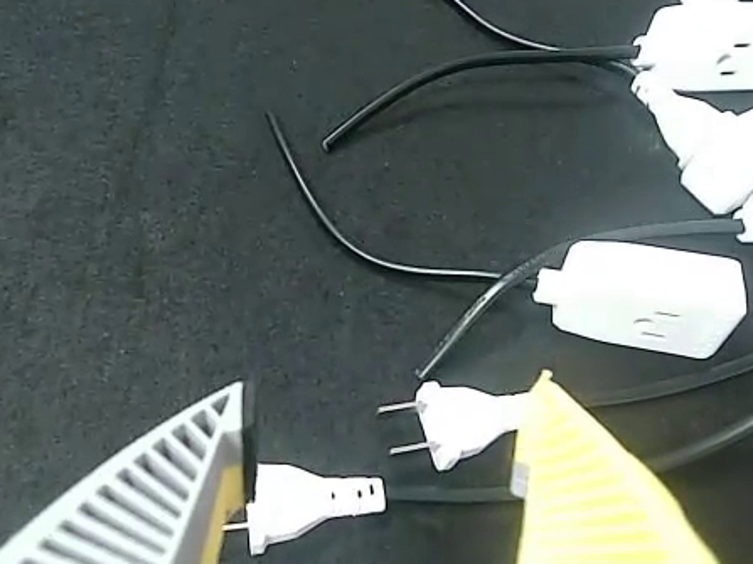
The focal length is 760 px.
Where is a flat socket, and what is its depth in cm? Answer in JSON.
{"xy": [656, 298], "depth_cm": 22.0}
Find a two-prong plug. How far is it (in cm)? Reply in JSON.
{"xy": [455, 423], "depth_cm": 21.4}
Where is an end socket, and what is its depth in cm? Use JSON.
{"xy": [716, 37], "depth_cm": 27.9}
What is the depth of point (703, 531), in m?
0.212
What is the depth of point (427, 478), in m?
0.217
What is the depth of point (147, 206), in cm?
26.2
